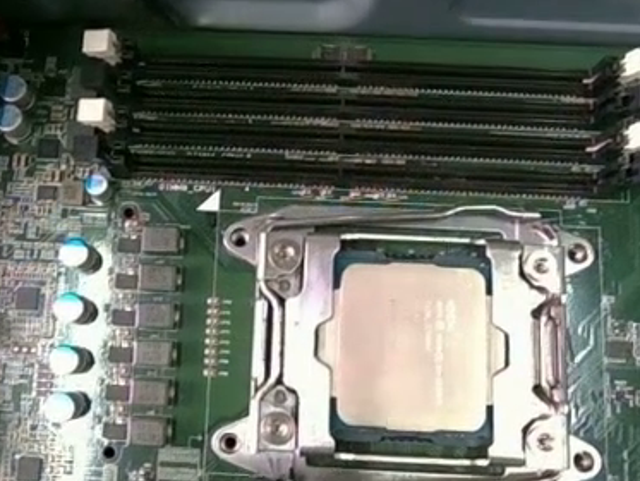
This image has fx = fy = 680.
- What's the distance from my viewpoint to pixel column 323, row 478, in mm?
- 180 mm
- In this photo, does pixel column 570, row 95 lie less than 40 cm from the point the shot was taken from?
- Yep
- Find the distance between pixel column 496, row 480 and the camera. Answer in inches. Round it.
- 7 in
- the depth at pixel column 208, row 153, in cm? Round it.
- 19 cm
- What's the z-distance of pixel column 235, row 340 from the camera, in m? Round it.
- 0.19 m
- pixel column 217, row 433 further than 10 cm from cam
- Yep
